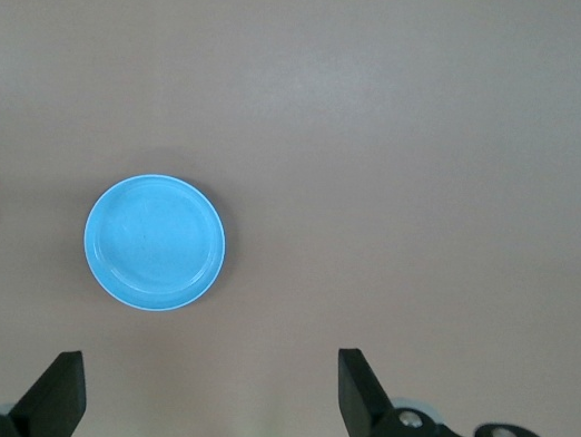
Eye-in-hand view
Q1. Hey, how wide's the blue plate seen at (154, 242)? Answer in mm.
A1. I'd say 199mm.

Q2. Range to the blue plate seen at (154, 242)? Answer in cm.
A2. Depth: 62.5cm.

